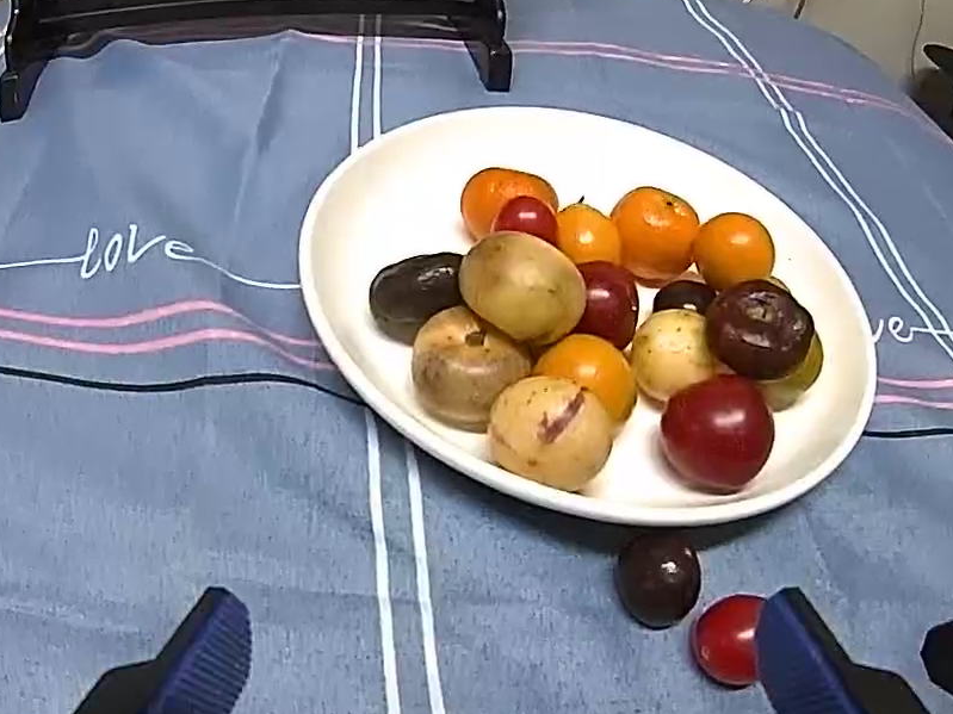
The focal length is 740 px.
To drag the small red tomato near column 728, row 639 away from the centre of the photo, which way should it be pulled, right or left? Right
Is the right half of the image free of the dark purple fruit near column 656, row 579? No
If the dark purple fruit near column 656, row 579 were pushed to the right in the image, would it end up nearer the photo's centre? No
